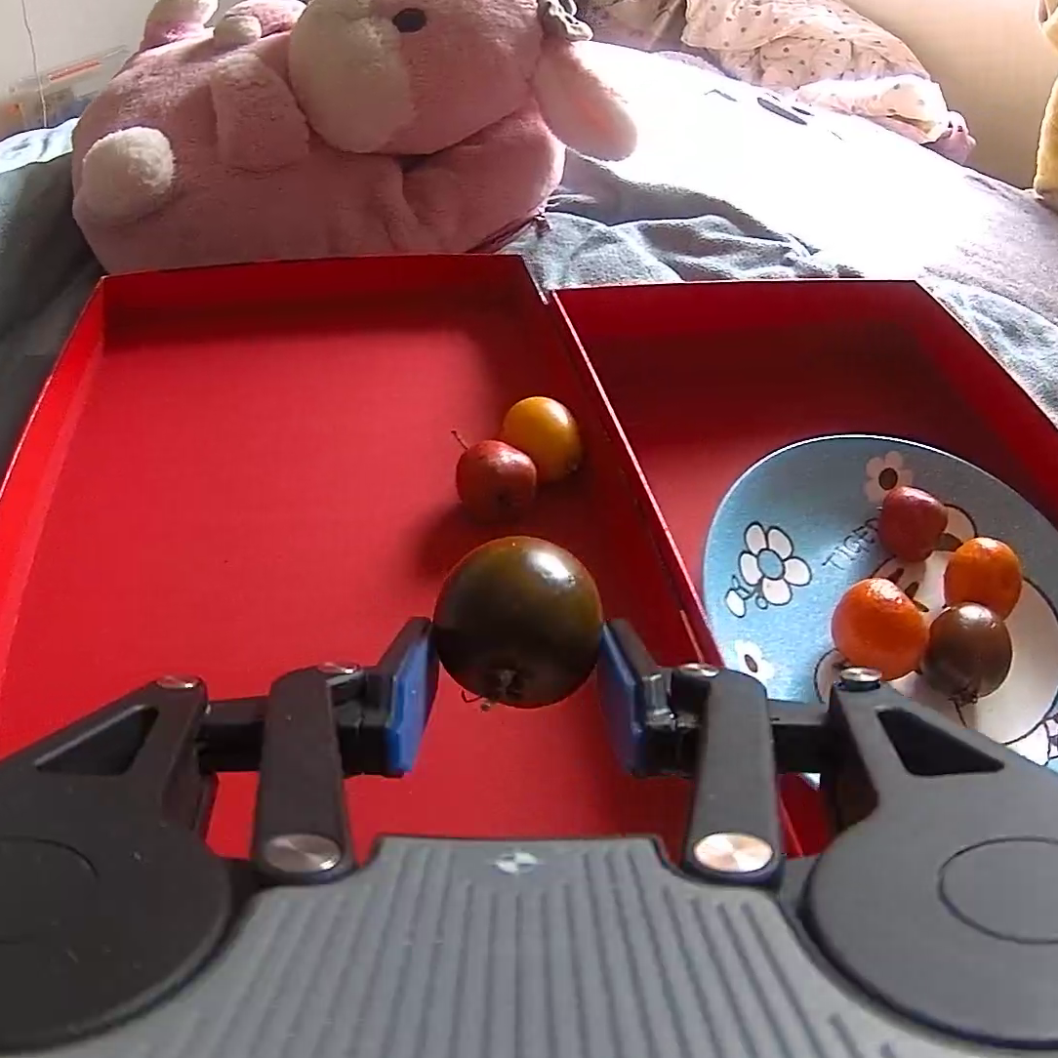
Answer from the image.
Suppose the gripper picks items starting from the bottom of the frame and working up. Which of the dark green-brown tomato at (x=519, y=621) or the yellow-orange fruit at (x=542, y=437) does it pick second?
1) the dark green-brown tomato
2) the yellow-orange fruit
2) the yellow-orange fruit

If a gradient fades the image to black at its bottom edge, which of the yellow-orange fruit at (x=542, y=437) or the dark green-brown tomato at (x=519, y=621) would be dimmed more?
1) the yellow-orange fruit
2) the dark green-brown tomato
2) the dark green-brown tomato

